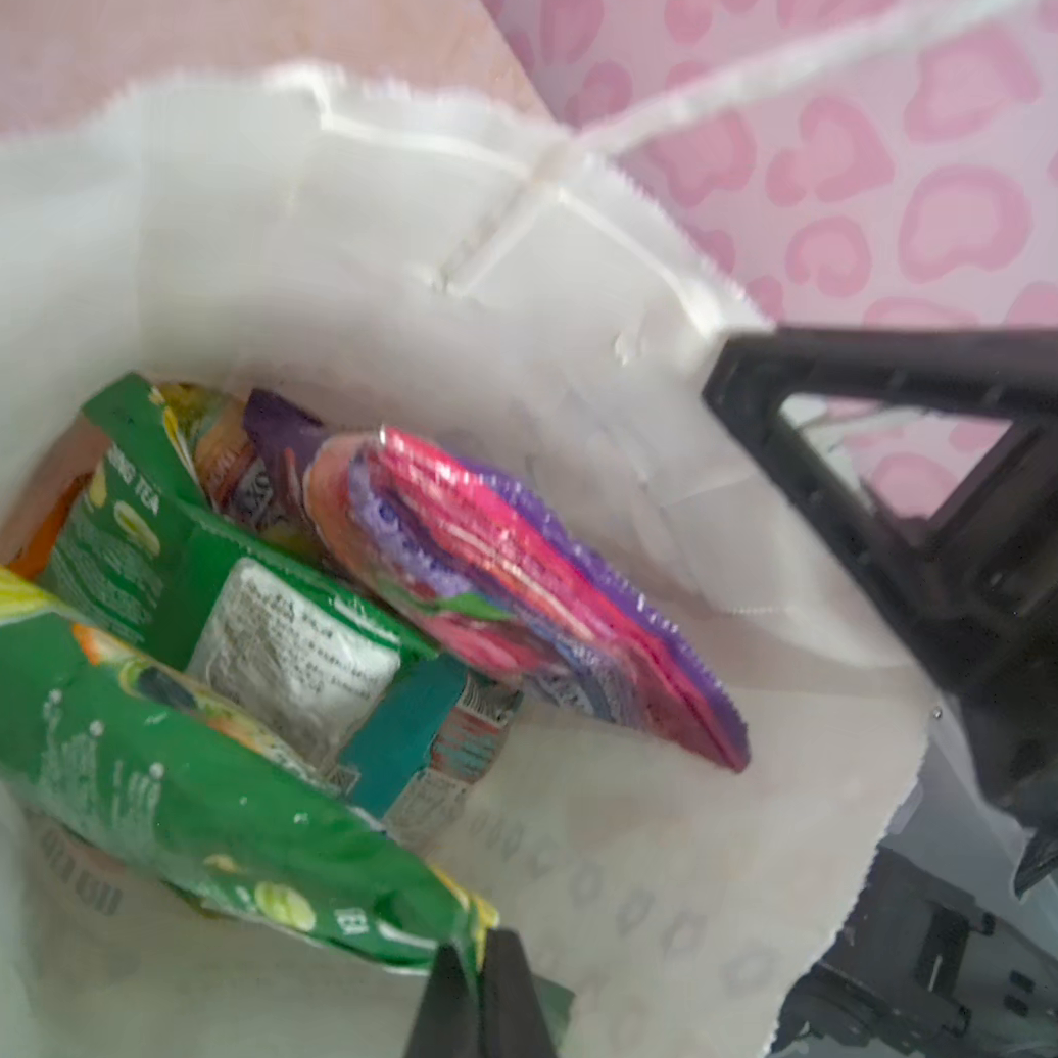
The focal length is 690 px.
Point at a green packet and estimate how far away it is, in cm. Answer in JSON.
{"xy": [225, 607], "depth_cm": 21.0}
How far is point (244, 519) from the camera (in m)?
0.23
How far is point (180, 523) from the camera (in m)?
0.21
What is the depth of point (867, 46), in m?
0.42
